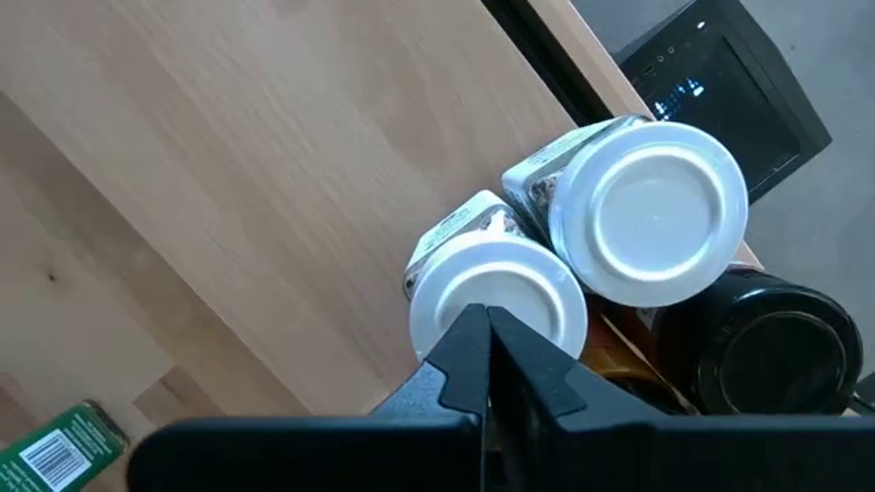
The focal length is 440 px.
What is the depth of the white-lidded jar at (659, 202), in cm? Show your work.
True size ≈ 4.6 cm
Edge pixels: (557, 254), (737, 164)
Size in pixels = √((737 − 557)² + (254 − 164)²) = 201 px
Depth = focal length × true size / size in pixels = 440 × 4.6 / 201 = 10.1 cm
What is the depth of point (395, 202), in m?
0.209
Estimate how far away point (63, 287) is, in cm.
27.0
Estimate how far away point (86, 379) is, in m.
0.281
